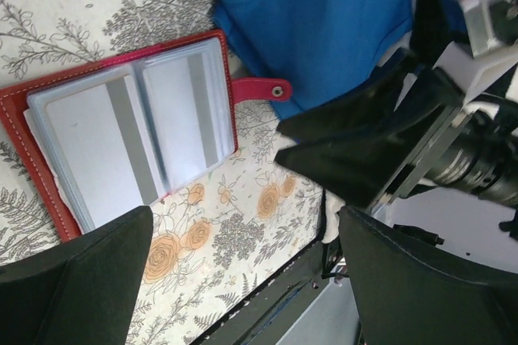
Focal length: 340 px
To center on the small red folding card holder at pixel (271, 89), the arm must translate right.
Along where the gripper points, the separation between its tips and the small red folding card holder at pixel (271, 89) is 0.156 m.
